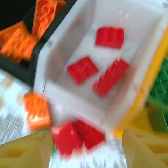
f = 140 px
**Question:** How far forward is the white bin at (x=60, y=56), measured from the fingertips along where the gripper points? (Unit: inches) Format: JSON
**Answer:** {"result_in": 4.9}

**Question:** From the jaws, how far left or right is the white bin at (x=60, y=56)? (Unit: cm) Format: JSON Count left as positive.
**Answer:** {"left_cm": 3.7}

